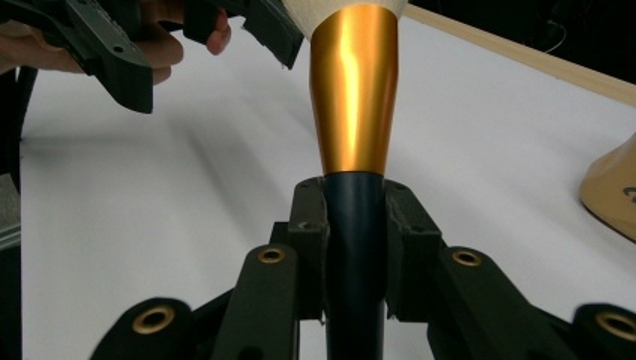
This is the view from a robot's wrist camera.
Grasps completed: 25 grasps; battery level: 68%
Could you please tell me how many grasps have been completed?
25 grasps have been completed.

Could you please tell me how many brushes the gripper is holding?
The gripper is holding one brush.

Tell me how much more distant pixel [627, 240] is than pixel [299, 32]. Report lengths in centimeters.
~3.4 cm

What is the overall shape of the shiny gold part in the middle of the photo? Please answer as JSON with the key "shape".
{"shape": "tapered cylinder"}

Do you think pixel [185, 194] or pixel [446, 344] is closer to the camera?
pixel [446, 344]

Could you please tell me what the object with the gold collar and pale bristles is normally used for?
It looks like a makeup brush, which is normally used for applying powder or other cosmetics to the face.

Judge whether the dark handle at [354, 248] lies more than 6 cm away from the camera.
yes

